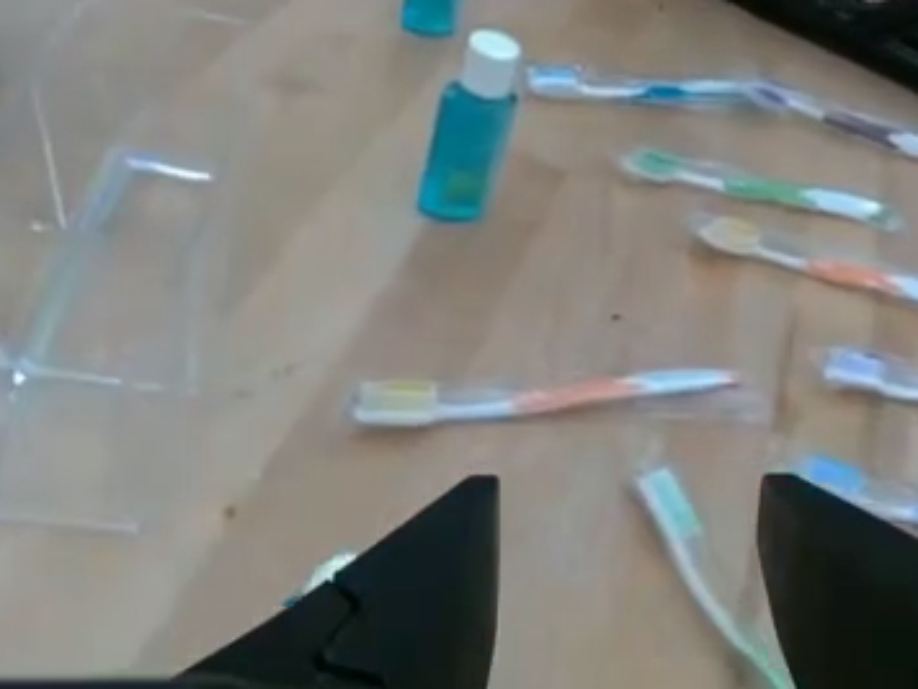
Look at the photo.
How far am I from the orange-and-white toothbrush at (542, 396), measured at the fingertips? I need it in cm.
24.6
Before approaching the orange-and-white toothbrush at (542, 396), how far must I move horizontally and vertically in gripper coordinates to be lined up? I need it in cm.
1.3 left; 8.2 down
